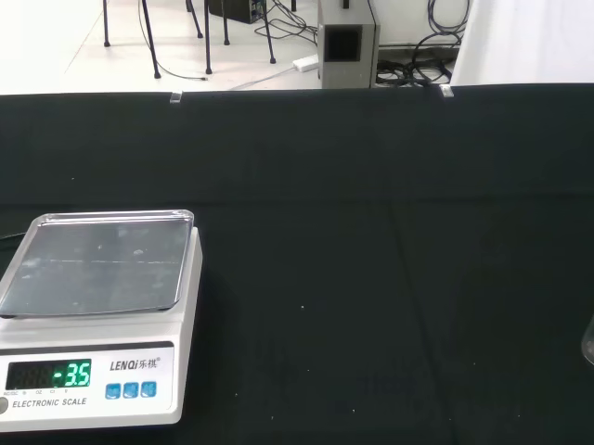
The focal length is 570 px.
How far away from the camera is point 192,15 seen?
3.422 meters

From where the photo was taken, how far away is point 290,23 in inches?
130.74

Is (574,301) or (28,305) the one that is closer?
(28,305)

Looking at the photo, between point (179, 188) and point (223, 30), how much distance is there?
2.659 m

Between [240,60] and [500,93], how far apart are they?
83.00 inches

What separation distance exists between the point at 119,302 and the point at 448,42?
2.430 metres

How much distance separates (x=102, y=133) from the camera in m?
0.941

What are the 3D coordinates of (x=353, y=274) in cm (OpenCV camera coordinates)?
(6.6, 6.4, 69.6)

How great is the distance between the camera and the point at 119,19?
341.2 centimetres

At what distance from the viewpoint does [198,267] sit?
0.671 m

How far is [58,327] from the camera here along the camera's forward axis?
554 millimetres

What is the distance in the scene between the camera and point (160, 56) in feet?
9.886

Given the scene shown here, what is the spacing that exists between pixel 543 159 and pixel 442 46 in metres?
1.934

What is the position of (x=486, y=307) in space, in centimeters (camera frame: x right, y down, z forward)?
(21.5, 9.7, 65.6)

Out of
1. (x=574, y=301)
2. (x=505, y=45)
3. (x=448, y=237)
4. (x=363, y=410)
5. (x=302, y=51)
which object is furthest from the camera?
(x=302, y=51)

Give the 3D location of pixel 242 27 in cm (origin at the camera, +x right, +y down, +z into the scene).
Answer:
(-32.7, -113.0, 327.6)

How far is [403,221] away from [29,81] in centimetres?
259.7

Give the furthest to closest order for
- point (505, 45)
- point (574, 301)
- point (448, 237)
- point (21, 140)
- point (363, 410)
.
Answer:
point (505, 45), point (21, 140), point (448, 237), point (574, 301), point (363, 410)

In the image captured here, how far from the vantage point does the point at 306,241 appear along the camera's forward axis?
74.2 centimetres

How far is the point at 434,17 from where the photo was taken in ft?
8.471

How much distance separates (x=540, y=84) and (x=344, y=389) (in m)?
0.785

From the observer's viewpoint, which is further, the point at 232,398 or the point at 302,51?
the point at 302,51
